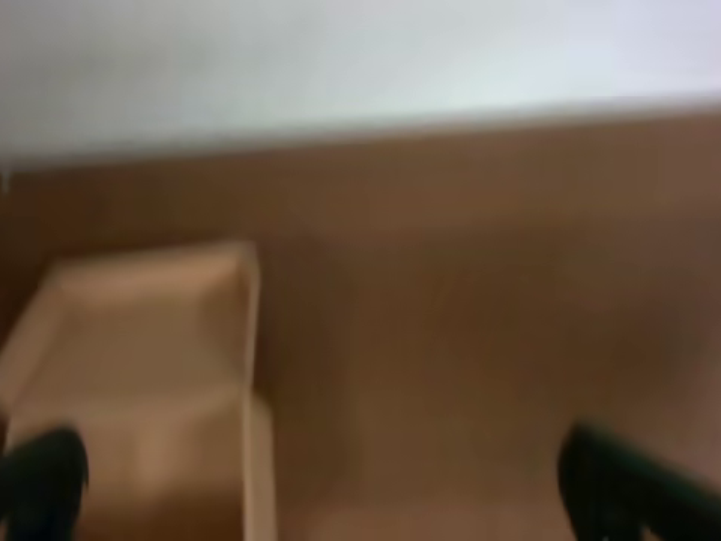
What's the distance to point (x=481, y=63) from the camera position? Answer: around 53.7cm
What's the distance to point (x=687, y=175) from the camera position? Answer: around 56.8cm
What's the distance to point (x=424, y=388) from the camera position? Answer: around 47.0cm
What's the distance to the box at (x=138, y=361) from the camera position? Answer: around 42.6cm
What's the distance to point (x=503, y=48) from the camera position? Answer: around 52.3cm
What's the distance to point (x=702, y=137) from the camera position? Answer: around 59.1cm
